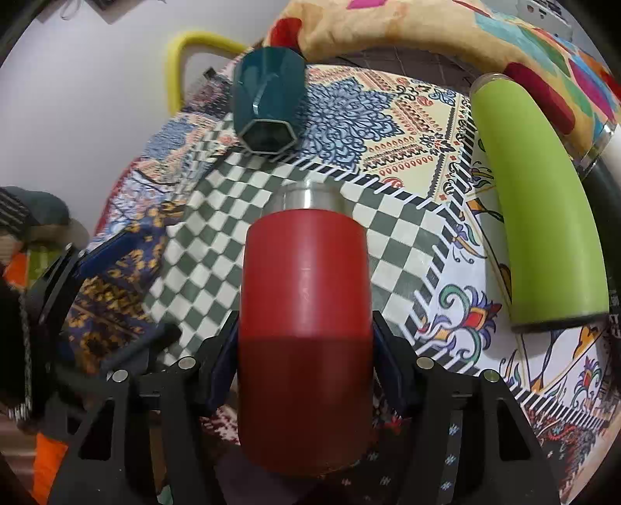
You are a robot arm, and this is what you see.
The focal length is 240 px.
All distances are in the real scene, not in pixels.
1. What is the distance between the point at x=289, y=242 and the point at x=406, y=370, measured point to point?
They're about 65 millimeters apart.
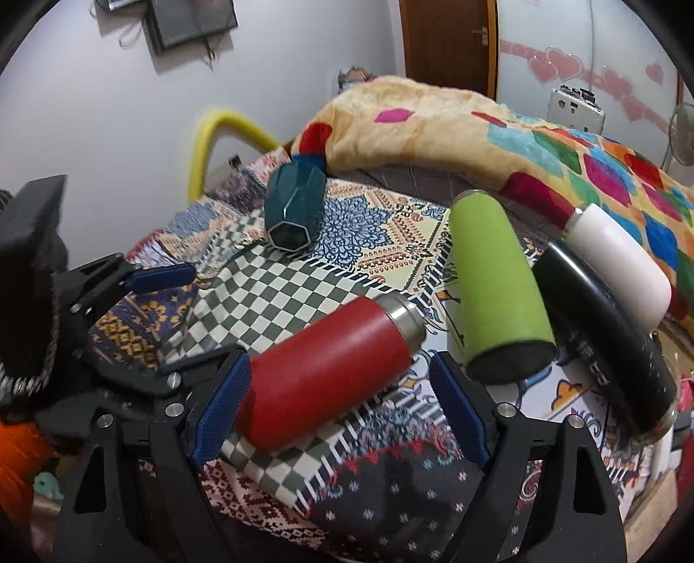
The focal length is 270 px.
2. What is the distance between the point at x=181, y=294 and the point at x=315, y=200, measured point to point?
They're about 175 millimeters apart.
